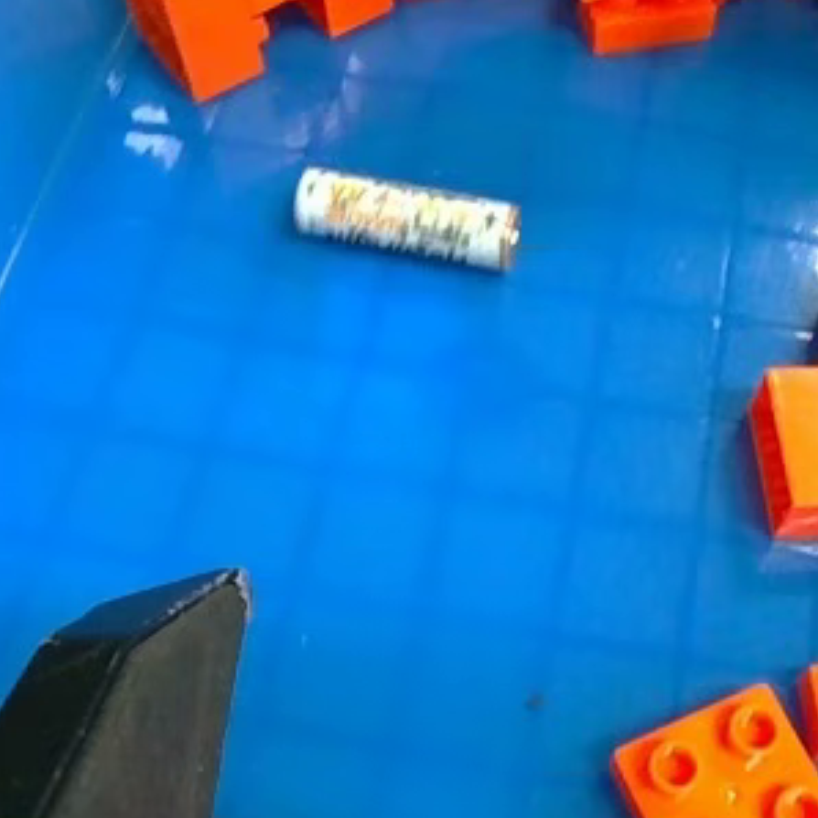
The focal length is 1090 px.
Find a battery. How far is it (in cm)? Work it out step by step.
Pixel: (341, 207)
Edge pixels: (294, 197), (518, 239)
Size in pixels = sqrt((518 - 294)^2 + (239 - 197)^2) = 228 px
Physical size: about 4.7 cm
Distance = focal length * physical size / size in pixels = 1090 * 4.7 / 228 = 22.5 cm
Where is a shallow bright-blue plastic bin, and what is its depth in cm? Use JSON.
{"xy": [6, 358], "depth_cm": 21.2}
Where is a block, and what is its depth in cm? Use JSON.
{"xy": [726, 791], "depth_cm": 17.3}
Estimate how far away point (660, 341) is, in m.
0.22
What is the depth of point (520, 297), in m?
0.22
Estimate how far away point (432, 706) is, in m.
0.19
